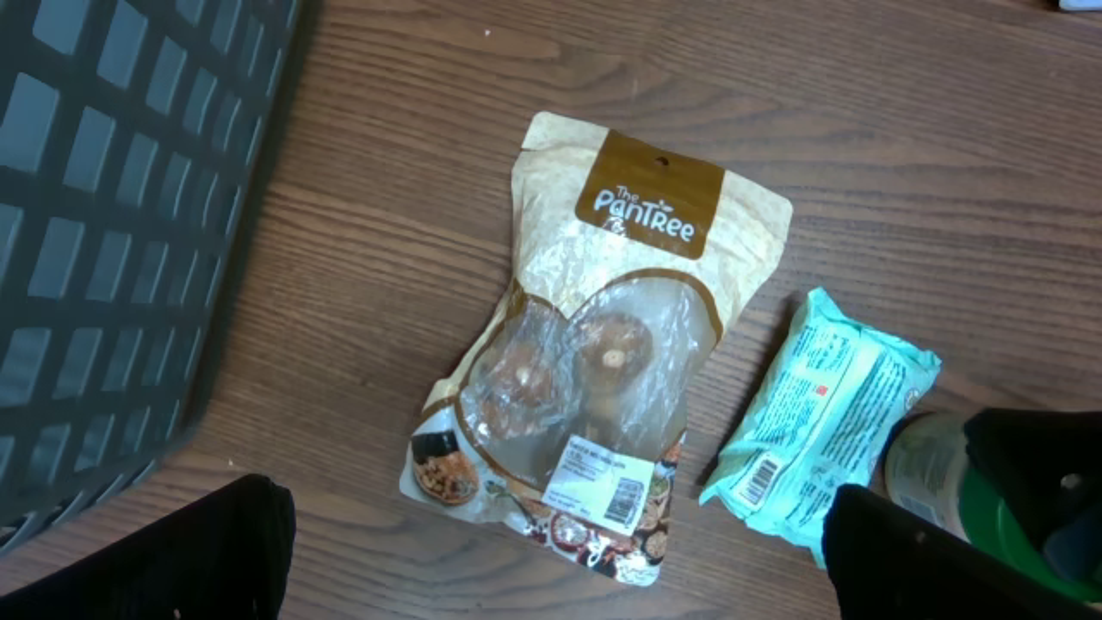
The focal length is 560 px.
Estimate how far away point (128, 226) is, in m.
0.20
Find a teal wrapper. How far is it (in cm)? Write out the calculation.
Pixel: (851, 376)
Opposite edges: (759, 531), (875, 329)
Span in pixels = sqrt((875 - 759)^2 + (531 - 329)^2) = 233 px
Physical span ≈ 12.1 cm
Distance = focal length * physical span / span in pixels = 560 * 12.1 / 233 = 29.1 cm
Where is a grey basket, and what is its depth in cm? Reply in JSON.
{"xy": [143, 95], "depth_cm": 19.2}
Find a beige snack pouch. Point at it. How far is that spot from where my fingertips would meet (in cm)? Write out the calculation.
Where the fingertips would meet: at (547, 509), depth ≈ 9.5 cm
Beige snack pouch: at (648, 235), depth ≈ 28.4 cm
Forward = object depth - fingertip depth = 28.4 - 9.5 = 18.9 cm
Right of the fingertips ≈ 4.9 cm
Down from the fingertips ≈ -7.2 cm
Straight-line distance = sqrt(forward^2 + right^2 + down^2) = sqrt(18.9^2 + 4.9^2 + (-7.2)^2) = 20.8 cm
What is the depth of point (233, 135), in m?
0.25
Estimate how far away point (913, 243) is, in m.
0.31
